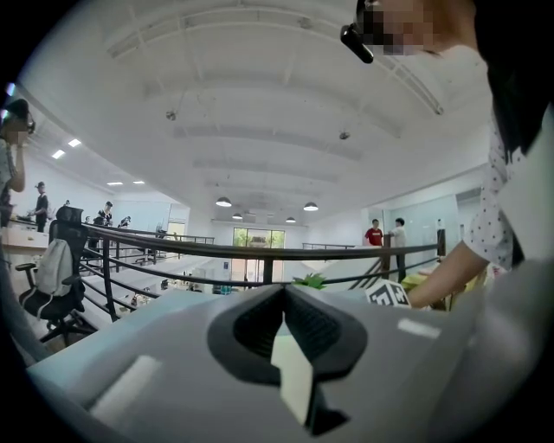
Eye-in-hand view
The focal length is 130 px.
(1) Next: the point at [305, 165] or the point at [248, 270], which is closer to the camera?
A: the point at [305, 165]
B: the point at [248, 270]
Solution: A
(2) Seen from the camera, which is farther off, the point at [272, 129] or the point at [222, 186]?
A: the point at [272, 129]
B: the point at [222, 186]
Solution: B
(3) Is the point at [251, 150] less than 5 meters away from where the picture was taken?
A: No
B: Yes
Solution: B
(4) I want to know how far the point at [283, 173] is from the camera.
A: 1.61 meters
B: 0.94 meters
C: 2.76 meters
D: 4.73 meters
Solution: D
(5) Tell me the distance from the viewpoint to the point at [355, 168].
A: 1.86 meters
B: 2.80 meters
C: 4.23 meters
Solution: C
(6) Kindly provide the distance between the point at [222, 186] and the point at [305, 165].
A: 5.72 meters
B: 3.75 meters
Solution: B
